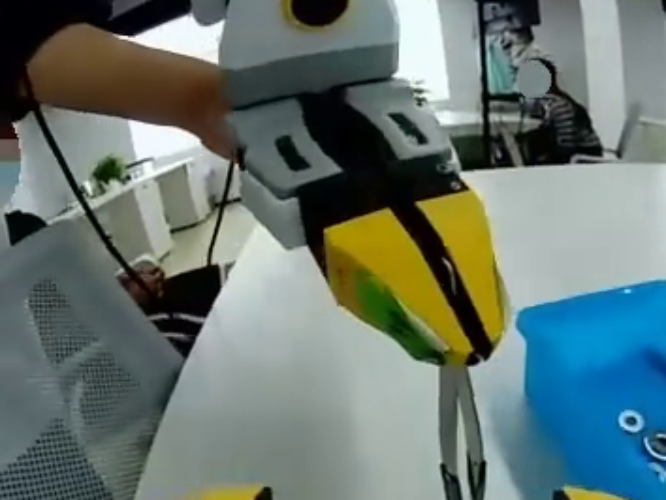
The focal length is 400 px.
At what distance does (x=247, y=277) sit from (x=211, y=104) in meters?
0.26

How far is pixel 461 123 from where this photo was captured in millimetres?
2166

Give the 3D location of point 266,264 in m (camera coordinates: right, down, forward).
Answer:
(-0.082, 0.016, 0.481)

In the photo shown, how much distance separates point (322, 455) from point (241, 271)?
0.31 m

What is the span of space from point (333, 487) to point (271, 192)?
142 millimetres

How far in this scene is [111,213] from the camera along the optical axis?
119.47 inches

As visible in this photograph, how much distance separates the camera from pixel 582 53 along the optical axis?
12.377ft

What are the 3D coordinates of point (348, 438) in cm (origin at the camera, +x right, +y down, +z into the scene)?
(0.6, 10.3, 20.0)

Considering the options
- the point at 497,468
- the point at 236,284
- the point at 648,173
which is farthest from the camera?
the point at 648,173

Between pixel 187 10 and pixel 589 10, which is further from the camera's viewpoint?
pixel 187 10

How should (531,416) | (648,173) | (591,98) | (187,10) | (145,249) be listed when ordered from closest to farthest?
(531,416) < (648,173) < (145,249) < (591,98) < (187,10)

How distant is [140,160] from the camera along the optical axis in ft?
14.21

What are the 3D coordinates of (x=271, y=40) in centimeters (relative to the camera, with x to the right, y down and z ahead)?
(-2.7, -8.3, 14.1)

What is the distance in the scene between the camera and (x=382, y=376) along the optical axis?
244mm

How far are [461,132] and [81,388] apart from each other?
2.24 meters

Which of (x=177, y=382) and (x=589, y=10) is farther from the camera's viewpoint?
(x=589, y=10)

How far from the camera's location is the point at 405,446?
0.609 ft

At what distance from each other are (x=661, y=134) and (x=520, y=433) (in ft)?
12.54

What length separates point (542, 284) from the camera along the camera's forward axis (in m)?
0.31

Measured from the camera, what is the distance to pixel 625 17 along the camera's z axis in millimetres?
2783

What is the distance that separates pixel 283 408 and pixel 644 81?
15.333 feet

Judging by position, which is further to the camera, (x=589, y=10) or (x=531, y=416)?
(x=589, y=10)

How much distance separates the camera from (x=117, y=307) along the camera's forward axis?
0.29 meters
